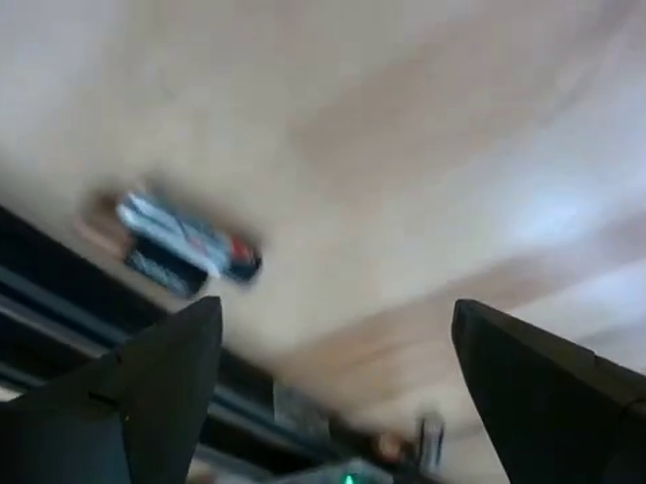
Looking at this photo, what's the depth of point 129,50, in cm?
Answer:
10.6 cm
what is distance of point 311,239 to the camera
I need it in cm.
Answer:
16.0 cm
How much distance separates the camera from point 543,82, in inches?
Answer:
4.9 in
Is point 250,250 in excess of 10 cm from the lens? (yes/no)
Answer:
yes
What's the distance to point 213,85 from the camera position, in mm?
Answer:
115 mm
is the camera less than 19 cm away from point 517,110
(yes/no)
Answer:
yes
